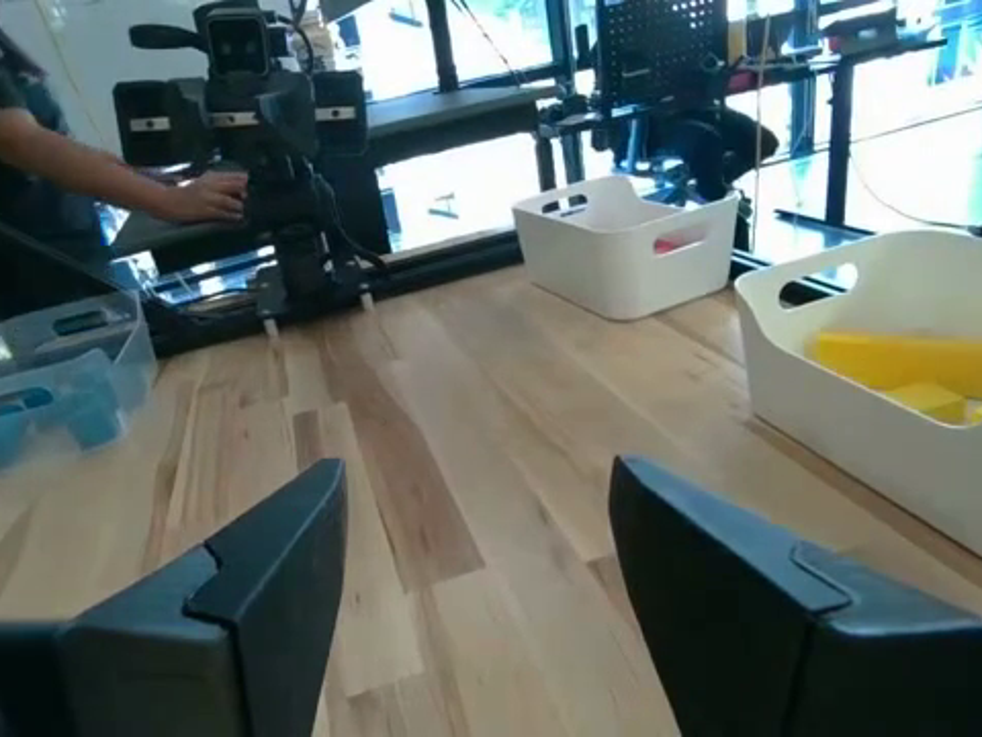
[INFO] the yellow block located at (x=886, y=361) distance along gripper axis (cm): 26.8
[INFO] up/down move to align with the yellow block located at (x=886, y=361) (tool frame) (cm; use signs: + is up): -7.5
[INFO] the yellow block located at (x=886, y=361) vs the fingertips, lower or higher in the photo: higher
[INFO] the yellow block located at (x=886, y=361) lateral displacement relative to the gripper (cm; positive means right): 26.0
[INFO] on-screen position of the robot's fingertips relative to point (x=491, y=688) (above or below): above
